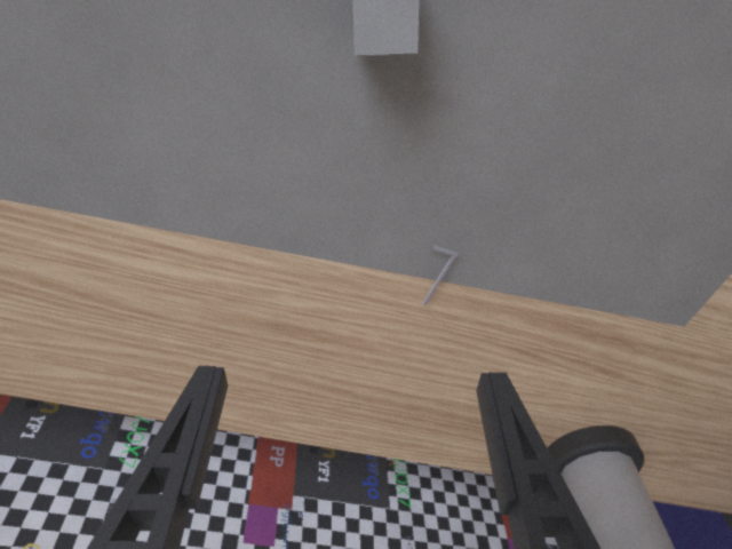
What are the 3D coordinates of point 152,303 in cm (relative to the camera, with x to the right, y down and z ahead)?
(-15.0, 2.1, 36.2)

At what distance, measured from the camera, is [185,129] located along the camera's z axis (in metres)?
0.28

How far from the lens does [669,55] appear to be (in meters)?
0.27

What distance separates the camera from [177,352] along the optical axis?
39.4 cm

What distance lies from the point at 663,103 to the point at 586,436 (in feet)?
1.01

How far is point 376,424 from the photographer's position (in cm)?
46.1

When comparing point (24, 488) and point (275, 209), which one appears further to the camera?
point (24, 488)

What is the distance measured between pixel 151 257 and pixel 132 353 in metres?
0.10

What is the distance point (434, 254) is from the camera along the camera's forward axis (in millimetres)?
344

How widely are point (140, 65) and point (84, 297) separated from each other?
0.17m

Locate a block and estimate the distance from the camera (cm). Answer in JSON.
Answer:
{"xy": [386, 26], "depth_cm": 22.7}

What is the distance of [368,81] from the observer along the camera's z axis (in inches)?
10.67

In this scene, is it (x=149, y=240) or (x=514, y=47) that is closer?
(x=514, y=47)

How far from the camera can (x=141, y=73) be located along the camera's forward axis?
26.4 centimetres

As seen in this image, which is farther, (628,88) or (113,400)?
(113,400)

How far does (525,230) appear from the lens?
1.096 feet

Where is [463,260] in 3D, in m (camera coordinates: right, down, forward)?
(0.066, -0.010, 0.348)

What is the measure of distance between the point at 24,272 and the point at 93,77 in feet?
0.50

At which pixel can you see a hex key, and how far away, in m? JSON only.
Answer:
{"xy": [443, 272], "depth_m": 0.350}
